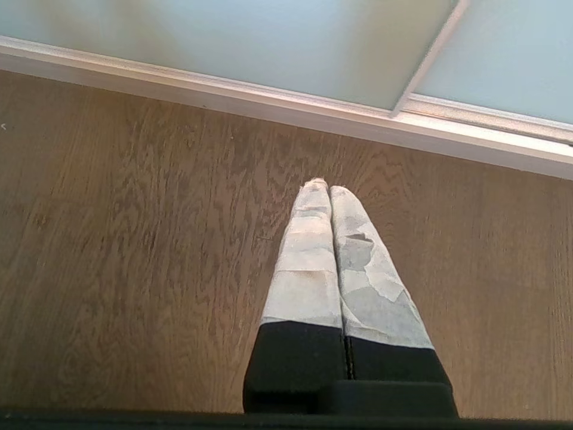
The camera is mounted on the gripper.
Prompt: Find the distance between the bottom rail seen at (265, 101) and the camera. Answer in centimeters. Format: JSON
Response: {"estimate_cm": 69.6}

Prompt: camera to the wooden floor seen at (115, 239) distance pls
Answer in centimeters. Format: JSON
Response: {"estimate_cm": 67.7}

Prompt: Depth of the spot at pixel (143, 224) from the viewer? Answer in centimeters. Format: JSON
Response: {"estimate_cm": 68.6}

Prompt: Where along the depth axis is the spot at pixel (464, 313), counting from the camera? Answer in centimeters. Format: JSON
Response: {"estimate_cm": 69.4}

